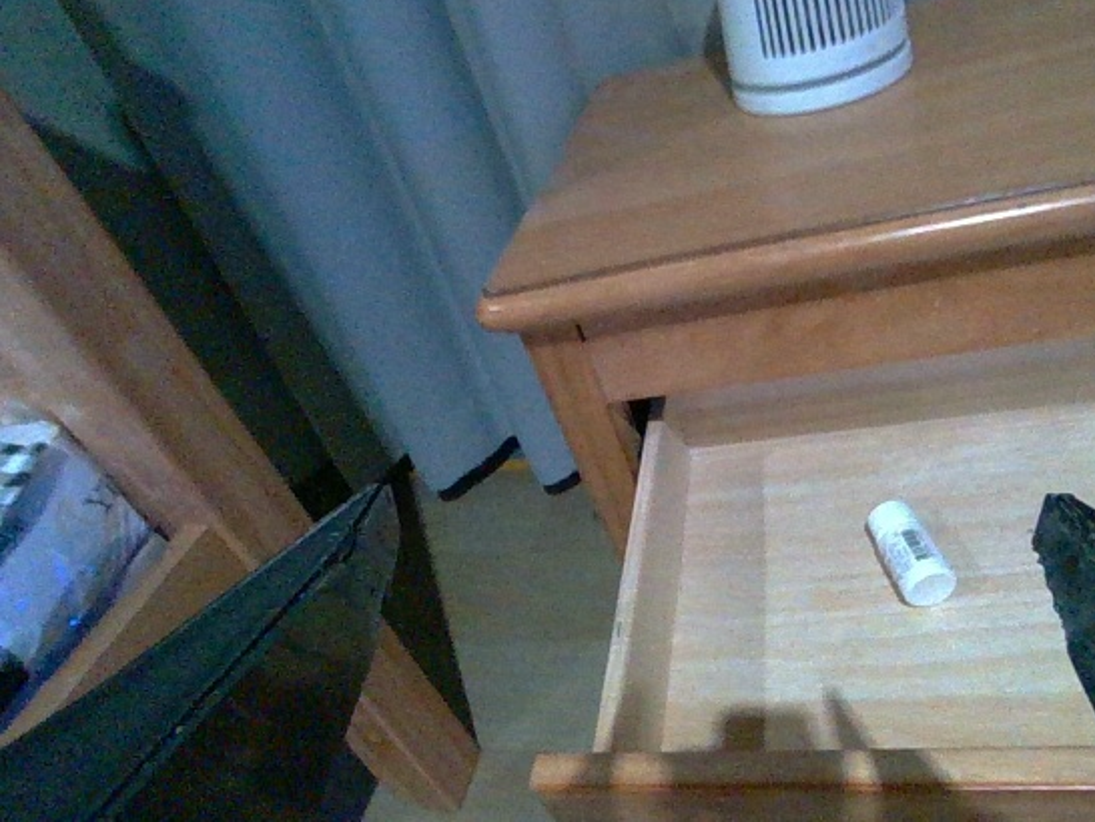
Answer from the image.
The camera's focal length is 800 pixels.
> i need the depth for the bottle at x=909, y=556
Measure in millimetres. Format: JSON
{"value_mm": 440}
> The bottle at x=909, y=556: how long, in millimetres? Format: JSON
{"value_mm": 67}
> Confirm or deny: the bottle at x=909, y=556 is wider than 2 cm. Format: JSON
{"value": true}
